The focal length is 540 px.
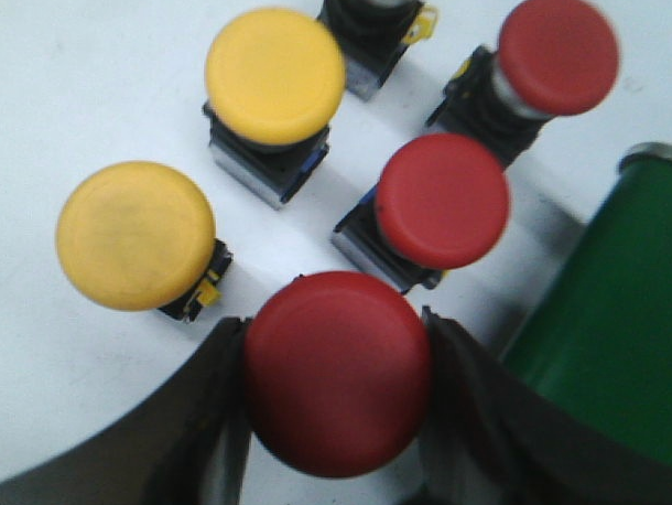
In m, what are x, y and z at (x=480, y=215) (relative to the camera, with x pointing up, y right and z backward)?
(0.010, 0.040, -0.148)

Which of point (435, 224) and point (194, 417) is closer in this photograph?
point (194, 417)

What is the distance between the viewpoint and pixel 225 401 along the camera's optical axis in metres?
0.09

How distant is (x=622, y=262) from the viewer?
0.16 m

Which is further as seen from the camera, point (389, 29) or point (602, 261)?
point (389, 29)

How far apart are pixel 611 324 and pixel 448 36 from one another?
0.15 m

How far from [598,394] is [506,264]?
82 mm

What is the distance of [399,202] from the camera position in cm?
14.6

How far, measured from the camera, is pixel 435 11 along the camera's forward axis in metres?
0.20

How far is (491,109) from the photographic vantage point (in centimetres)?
17.9

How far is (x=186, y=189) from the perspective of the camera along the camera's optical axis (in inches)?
5.47

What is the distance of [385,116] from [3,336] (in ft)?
0.55

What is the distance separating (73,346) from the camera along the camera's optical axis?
199 mm

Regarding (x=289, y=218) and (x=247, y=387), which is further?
(x=289, y=218)

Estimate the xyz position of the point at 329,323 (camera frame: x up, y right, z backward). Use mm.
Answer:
(-14, -1, -108)

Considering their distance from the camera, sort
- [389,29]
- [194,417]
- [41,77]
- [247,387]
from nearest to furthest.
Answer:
[194,417], [247,387], [389,29], [41,77]

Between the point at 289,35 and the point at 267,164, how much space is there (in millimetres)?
46

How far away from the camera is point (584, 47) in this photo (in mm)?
160

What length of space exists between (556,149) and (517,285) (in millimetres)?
64

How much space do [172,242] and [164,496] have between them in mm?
83

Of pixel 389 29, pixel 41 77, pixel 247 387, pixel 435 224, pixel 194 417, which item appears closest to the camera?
pixel 194 417

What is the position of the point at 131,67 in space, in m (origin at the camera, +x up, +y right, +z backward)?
(0.075, -0.083, -0.217)

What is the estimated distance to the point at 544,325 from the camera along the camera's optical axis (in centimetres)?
15.8
